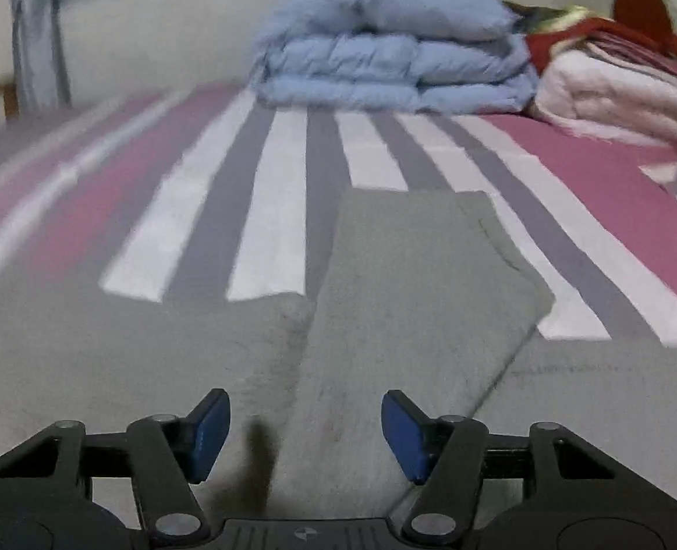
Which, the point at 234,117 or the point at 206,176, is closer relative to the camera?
the point at 206,176

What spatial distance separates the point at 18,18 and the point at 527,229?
179.8 cm

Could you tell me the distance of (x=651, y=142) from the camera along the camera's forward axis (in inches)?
27.31

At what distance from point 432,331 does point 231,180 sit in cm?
30.0

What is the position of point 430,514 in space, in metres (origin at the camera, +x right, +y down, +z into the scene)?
(0.015, 0.037, 0.059)

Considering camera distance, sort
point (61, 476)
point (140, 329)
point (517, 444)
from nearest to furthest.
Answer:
point (61, 476) → point (517, 444) → point (140, 329)

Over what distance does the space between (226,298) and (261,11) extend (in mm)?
1487

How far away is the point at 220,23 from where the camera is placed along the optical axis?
1.361 m

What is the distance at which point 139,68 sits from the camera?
1391 millimetres

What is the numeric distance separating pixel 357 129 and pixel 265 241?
0.333m

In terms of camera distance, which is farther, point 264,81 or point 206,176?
point 264,81

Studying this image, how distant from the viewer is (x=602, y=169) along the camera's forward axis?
533mm

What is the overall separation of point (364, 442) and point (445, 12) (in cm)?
73.6

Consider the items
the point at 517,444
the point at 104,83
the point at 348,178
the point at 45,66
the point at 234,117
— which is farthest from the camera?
the point at 104,83

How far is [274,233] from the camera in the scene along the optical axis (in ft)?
1.104

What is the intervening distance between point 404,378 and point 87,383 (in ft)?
0.532

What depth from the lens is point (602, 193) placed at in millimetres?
454

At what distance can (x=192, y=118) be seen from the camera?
27.27 inches

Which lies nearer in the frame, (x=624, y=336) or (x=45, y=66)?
(x=624, y=336)

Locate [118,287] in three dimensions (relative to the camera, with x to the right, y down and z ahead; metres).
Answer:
(-0.151, 0.008, 0.271)

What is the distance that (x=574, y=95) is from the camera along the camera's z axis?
679mm

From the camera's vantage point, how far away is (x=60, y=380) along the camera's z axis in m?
0.195

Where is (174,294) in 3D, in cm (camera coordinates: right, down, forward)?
(-10.5, 1.2, 26.6)
